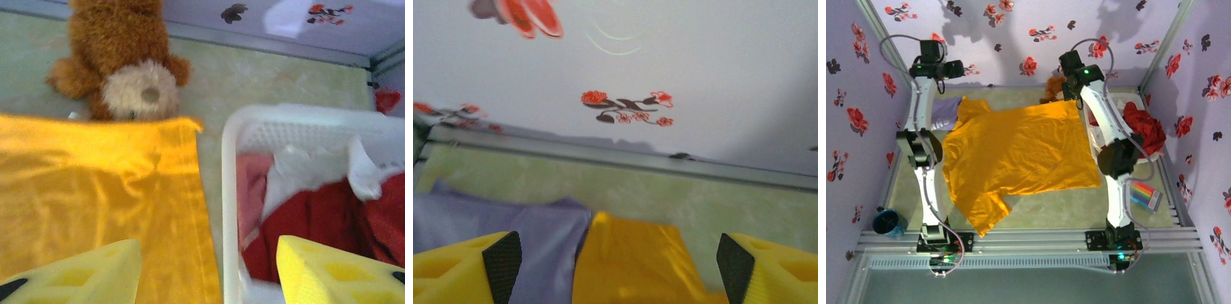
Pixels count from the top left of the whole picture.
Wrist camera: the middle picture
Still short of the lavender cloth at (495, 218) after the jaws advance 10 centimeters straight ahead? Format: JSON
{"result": true}
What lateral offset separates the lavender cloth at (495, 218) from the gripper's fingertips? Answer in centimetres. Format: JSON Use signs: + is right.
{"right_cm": -14.5}
